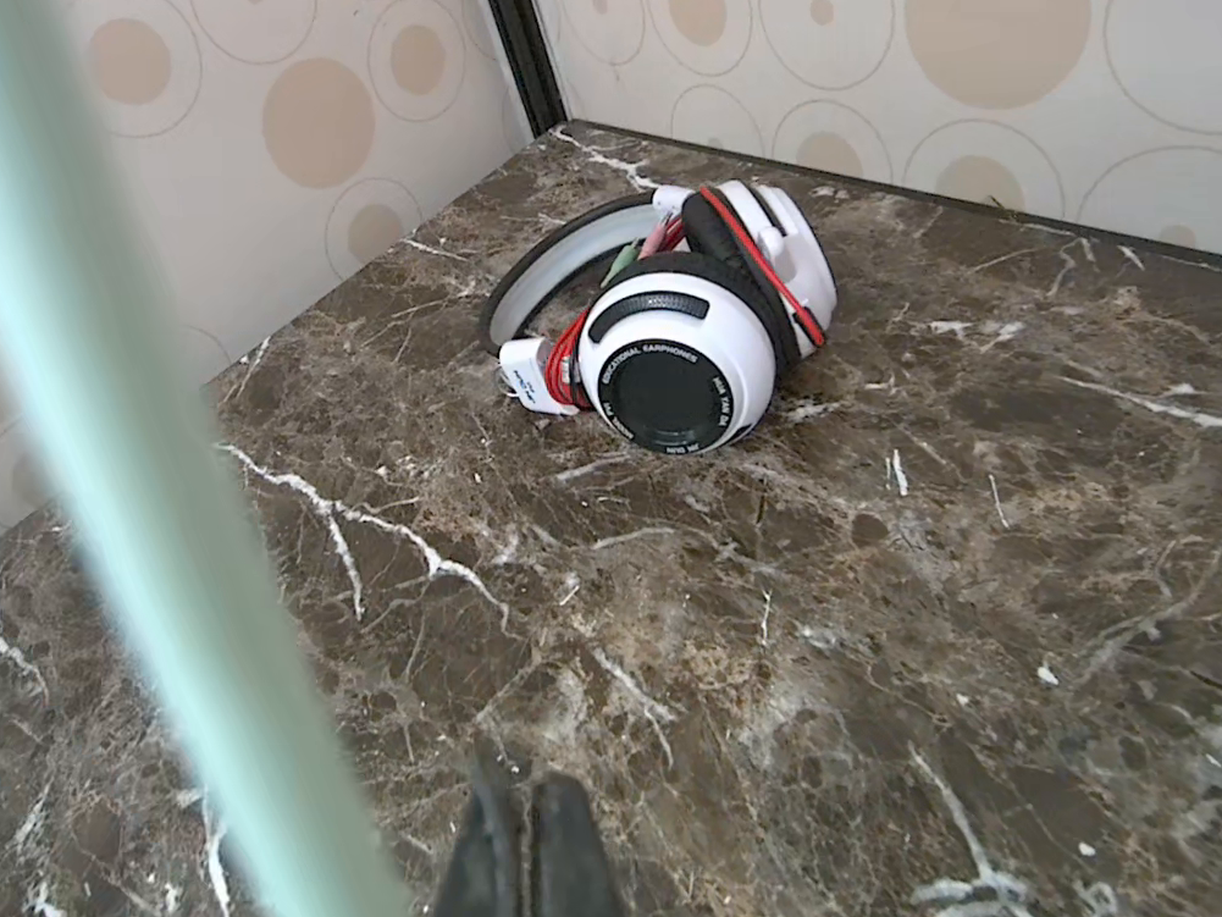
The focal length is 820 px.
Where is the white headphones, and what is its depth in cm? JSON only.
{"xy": [706, 315], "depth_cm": 37.8}
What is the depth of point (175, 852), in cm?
37.0
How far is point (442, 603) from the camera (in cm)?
41.9
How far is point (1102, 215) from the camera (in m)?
0.483
